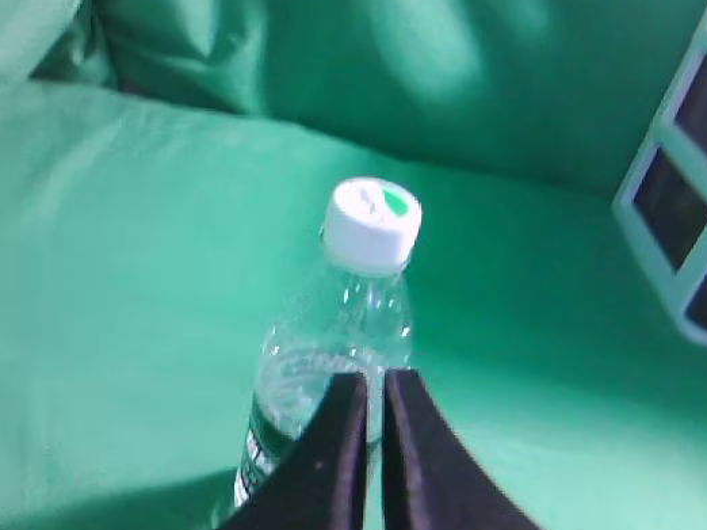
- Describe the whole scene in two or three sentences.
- A clear plastic bottle with a white cap stands on a green surface, with draped green material behind it. Two dark gripper fingers reach up from the bottom edge in front of the bottle. Part of a pale frame with dark openings shows at the right edge.
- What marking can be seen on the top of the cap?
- A green mark
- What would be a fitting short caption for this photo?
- Gripper reaching for a plastic bottle
- Tell me the distance between the camera and the white cap at (373, 225). Report lengths in cm. Answer in JSON.
- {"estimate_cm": 21.8}
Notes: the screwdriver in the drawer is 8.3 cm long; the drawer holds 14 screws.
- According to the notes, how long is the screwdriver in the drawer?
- 8.3 cm
